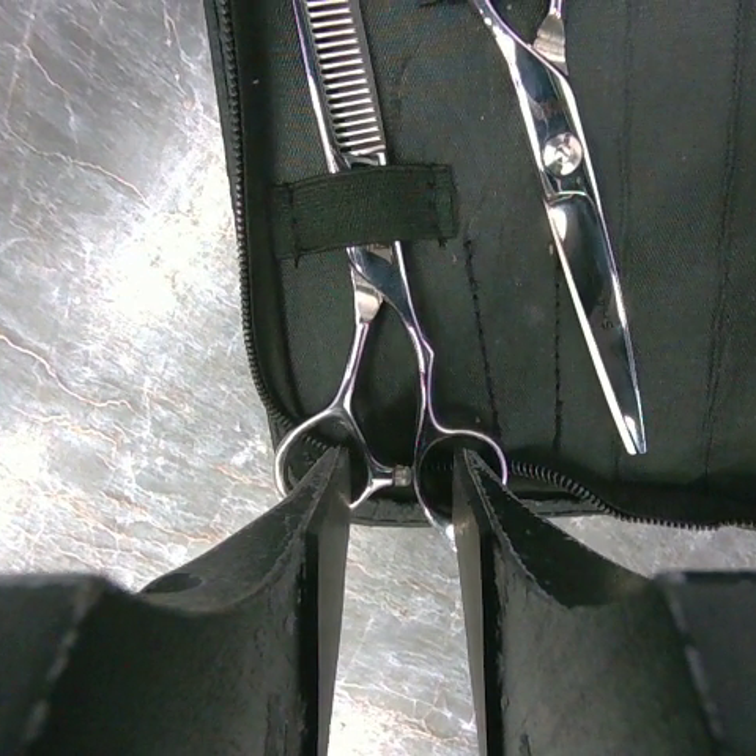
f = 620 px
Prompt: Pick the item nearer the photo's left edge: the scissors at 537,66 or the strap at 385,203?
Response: the strap

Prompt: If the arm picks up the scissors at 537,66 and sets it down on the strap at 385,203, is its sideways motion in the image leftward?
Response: yes

